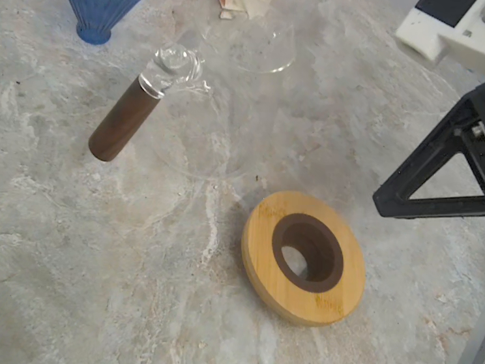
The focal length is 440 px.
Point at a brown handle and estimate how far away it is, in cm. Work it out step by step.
Pixel: (134, 106)
Edge pixels: (95, 156), (146, 91)
Size in pixels = sqrt((146 - 95)^2 + (156 - 91)^2) = 83 px
Physical size: about 5.8 cm
Distance from the camera = focal length * physical size / size in pixels = 440 * 5.8 / 83 = 30.7 cm
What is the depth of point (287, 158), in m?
0.41
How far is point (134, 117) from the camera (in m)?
0.29
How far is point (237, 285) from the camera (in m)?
0.33
